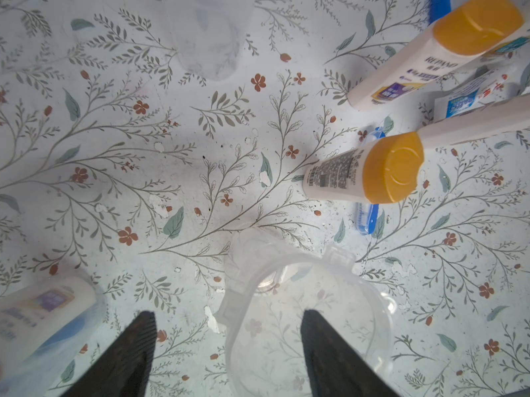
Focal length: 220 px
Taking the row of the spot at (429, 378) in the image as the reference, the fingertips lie above it.
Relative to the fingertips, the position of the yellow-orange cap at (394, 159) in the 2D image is higher.
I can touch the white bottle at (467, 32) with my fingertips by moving 14.7 cm to the right, 11.1 cm up and 10.7 cm forward.
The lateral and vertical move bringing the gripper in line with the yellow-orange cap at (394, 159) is 9.5 cm to the right and 4.7 cm up.
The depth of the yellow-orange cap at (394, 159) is 13.1 cm.
